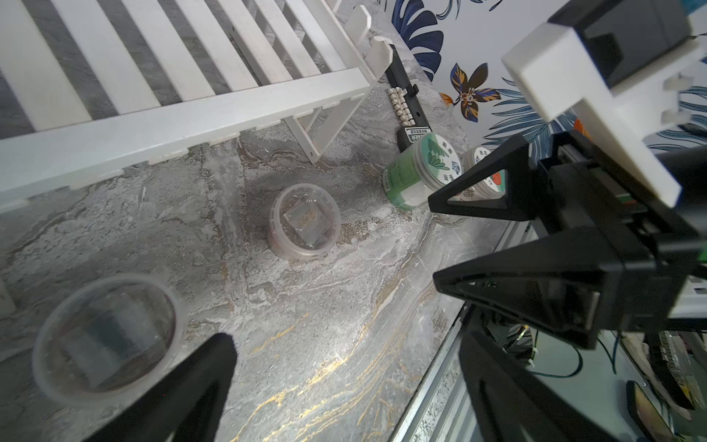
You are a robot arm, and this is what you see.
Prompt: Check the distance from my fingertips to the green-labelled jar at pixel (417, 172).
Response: Close to 27.1 centimetres.

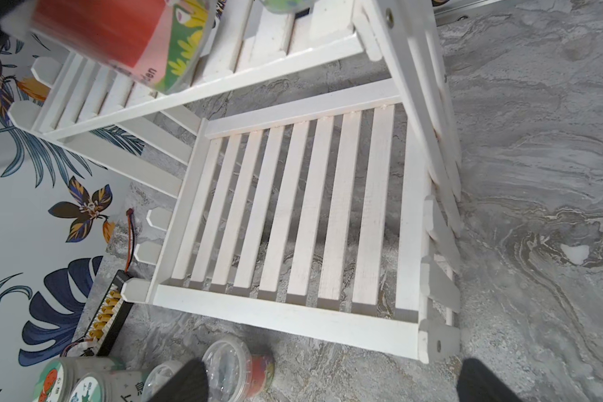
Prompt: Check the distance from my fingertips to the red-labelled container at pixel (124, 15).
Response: Close to 16.2 centimetres.

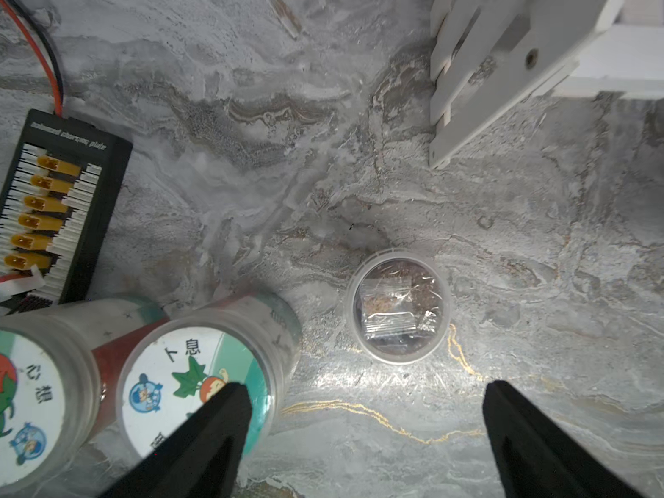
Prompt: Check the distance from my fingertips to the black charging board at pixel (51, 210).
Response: Close to 26.9 centimetres.

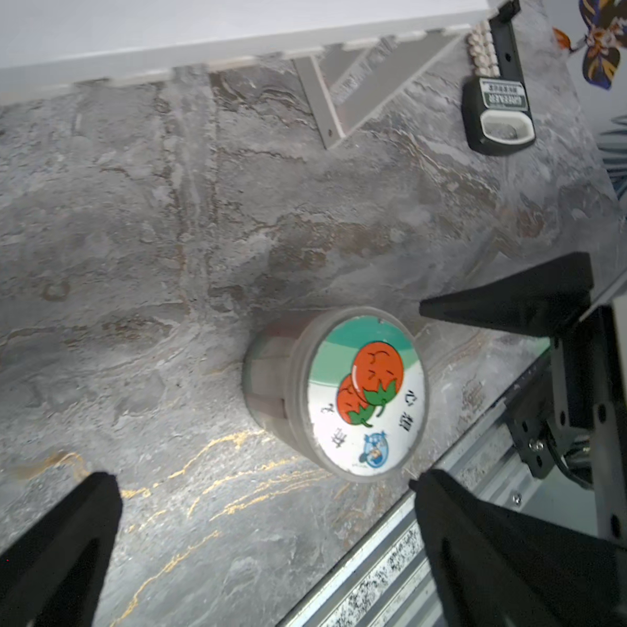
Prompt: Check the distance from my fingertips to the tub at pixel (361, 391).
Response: Close to 9.7 centimetres.

